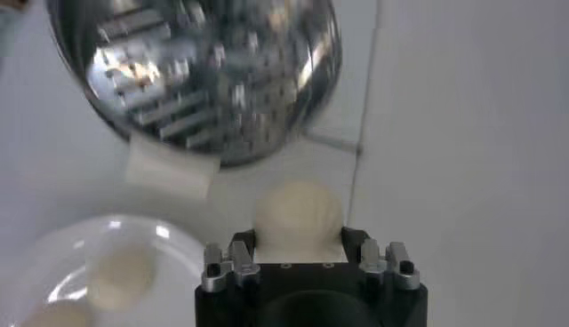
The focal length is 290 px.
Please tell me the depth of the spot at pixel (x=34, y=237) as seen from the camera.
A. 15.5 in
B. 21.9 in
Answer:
A
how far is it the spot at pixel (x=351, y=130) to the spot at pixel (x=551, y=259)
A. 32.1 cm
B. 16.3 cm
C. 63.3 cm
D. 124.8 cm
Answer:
C
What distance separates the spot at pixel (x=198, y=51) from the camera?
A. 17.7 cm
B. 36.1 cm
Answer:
B
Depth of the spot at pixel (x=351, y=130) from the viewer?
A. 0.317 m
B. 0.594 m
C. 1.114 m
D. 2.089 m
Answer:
B
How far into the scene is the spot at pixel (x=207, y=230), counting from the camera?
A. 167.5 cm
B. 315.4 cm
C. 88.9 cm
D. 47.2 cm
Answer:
D
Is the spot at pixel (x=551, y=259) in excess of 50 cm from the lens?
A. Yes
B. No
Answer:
A
